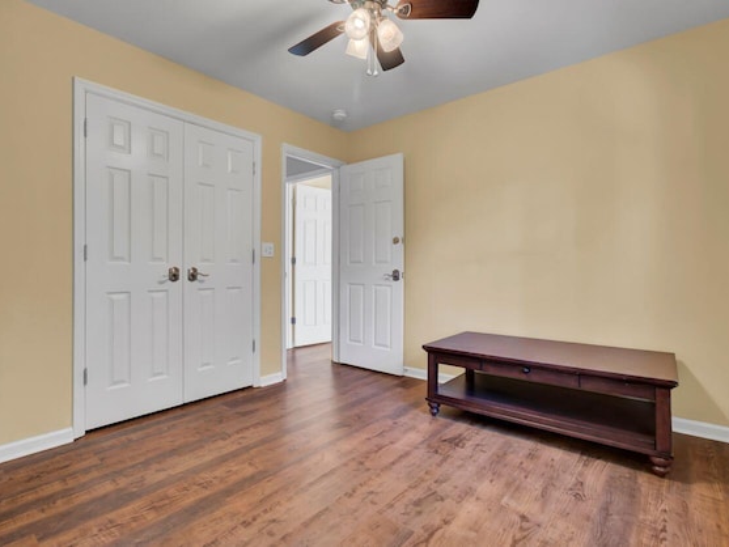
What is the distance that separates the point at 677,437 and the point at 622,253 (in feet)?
3.68

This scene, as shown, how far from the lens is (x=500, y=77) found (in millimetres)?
2878

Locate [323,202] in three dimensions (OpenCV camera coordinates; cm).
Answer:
(-54, -95, 511)

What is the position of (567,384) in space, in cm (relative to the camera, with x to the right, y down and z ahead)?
(109, 59, 212)

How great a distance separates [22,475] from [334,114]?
3.22m

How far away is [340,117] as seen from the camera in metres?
3.50

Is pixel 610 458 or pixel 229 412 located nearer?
pixel 610 458

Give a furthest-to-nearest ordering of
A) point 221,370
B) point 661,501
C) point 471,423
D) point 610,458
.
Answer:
point 221,370 → point 471,423 → point 610,458 → point 661,501

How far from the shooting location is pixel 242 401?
2.82 meters

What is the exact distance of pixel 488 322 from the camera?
3075 mm

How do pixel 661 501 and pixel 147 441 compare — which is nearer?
pixel 661 501

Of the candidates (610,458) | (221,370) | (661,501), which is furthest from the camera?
(221,370)

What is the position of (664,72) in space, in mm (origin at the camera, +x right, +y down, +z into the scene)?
(1809, -1215, 2408)

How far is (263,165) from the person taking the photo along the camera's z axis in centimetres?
318

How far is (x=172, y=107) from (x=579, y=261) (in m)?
2.97

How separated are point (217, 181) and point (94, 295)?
115 centimetres

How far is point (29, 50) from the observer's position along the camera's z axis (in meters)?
2.00

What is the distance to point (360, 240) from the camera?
3.75 meters

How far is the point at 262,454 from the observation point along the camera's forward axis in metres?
2.02

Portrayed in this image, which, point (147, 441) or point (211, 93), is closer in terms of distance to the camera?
point (147, 441)

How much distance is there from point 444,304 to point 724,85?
216 cm

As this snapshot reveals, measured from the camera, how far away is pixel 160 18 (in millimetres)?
2145

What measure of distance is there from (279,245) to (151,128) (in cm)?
126
